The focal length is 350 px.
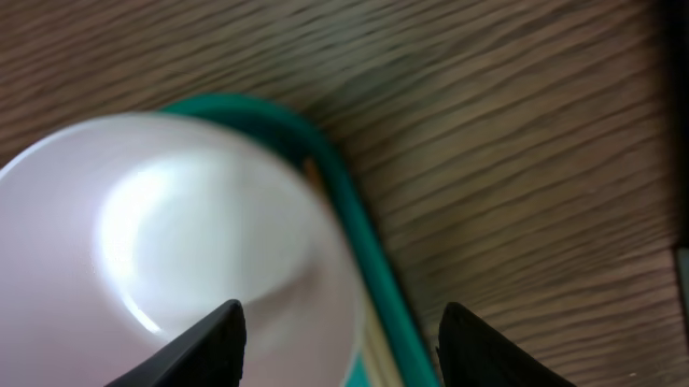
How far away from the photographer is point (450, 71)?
142mm

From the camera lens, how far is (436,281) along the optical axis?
0.16 m

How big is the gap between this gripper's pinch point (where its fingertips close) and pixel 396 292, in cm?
5.9

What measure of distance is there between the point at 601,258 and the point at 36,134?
0.829 feet

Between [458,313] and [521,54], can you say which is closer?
[458,313]

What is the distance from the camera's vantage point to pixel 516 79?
14.3 cm

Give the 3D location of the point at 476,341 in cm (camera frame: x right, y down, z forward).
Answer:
(2.8, 3.1, 7.1)

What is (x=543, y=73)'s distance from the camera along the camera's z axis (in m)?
0.14

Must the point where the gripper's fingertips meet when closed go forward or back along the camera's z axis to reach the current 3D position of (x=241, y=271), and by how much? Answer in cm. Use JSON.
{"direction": "forward", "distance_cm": 5.0}

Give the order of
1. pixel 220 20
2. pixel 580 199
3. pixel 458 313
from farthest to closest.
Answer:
pixel 580 199 > pixel 220 20 > pixel 458 313

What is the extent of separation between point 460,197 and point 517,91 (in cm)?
5.0

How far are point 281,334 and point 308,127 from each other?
0.09m

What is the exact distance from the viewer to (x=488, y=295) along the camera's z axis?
0.16 meters

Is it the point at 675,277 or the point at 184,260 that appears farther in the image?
the point at 675,277

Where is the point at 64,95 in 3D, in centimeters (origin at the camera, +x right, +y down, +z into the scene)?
(-11.1, -3.9, 13.8)

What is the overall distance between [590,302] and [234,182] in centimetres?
17.3

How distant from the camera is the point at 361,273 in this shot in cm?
14.9

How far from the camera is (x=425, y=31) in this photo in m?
0.14

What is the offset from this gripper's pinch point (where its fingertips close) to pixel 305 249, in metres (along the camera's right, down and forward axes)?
(-0.014, -0.012, 0.045)

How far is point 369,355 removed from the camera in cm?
16.0

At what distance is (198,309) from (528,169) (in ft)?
0.50

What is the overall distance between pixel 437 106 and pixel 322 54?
0.05 metres

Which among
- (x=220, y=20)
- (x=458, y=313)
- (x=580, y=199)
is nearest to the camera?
(x=458, y=313)

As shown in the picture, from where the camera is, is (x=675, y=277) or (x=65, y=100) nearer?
(x=65, y=100)

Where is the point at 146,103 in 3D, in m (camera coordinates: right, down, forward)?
(-0.079, -0.036, 0.140)

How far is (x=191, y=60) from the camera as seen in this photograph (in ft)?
0.45

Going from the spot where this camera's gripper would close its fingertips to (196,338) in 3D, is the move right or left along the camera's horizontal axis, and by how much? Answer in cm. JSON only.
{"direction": "left", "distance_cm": 2.9}
